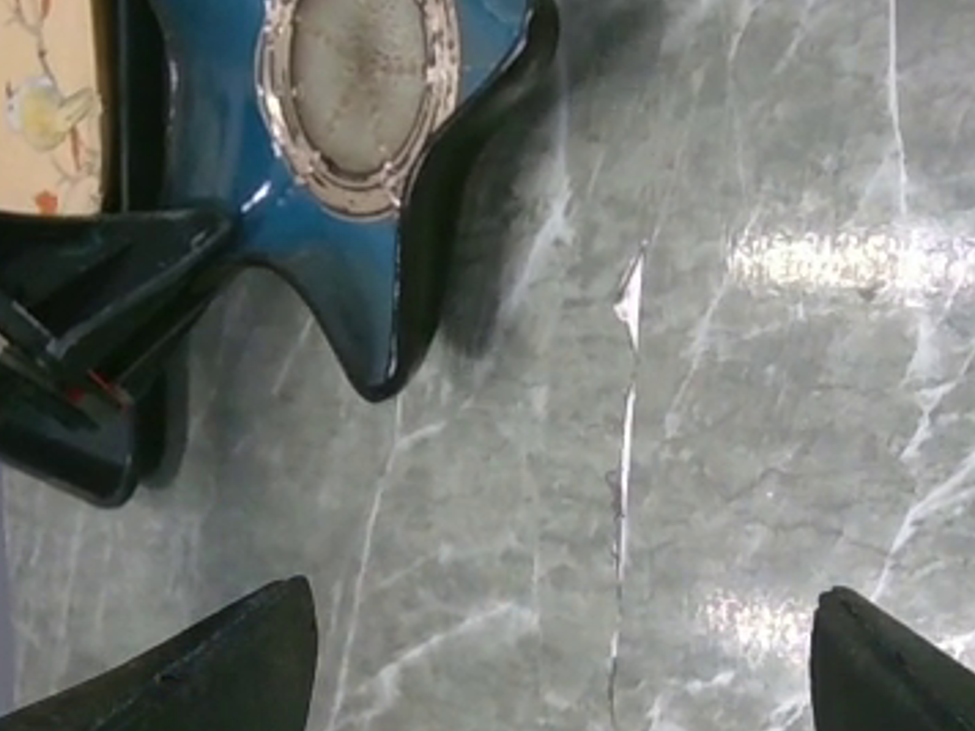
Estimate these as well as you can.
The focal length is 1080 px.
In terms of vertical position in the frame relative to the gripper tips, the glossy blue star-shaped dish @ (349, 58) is further up.
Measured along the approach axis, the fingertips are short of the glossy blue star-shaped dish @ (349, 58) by 251 mm.
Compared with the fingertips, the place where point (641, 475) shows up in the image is higher.
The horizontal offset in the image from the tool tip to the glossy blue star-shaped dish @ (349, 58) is 78 mm left.
